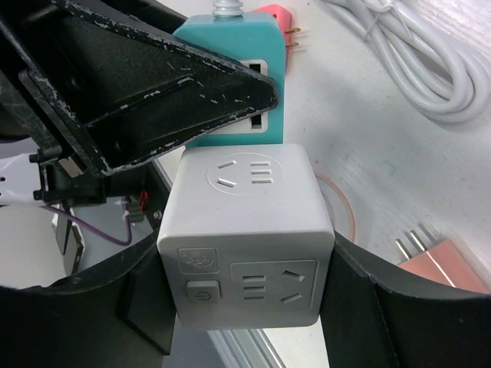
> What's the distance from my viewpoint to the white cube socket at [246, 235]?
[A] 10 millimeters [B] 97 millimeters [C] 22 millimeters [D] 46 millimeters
B
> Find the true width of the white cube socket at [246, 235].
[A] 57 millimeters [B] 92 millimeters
A
